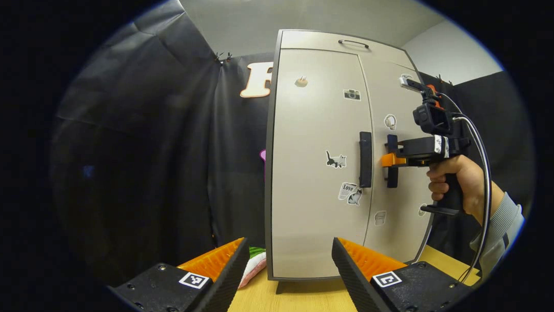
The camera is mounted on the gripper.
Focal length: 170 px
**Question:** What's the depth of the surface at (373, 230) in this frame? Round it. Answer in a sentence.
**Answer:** Measured from the camera, the surface at (373, 230) is 33 cm away.

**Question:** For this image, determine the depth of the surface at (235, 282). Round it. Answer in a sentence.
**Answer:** The surface at (235, 282) appears at a camera distance of 8 cm.

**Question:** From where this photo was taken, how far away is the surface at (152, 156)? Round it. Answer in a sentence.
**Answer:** Measured from the camera, the surface at (152, 156) is 47 cm away.

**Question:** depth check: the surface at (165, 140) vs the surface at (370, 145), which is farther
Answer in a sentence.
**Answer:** From the camera's viewpoint, the farther of the surface at (165, 140) and the surface at (370, 145) is the surface at (165, 140).

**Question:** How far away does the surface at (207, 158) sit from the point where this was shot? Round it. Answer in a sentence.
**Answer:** The image puts the surface at (207, 158) at a depth of 85 cm.

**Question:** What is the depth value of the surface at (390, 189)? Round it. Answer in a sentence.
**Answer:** The surface at (390, 189) sits 34 cm from the camera.

